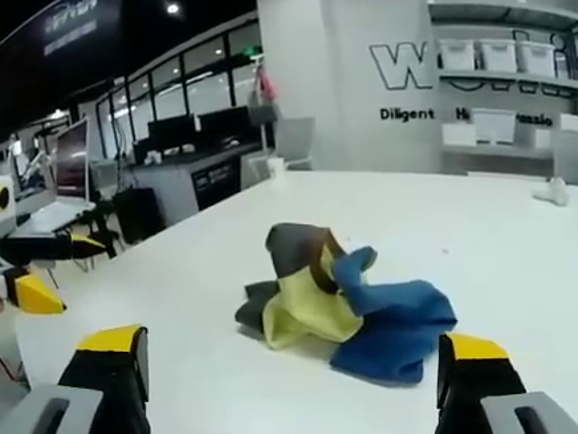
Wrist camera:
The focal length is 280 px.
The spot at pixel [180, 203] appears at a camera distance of 2353 mm.
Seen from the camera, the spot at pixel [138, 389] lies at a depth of 74 mm.
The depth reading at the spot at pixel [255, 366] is 300 mm.
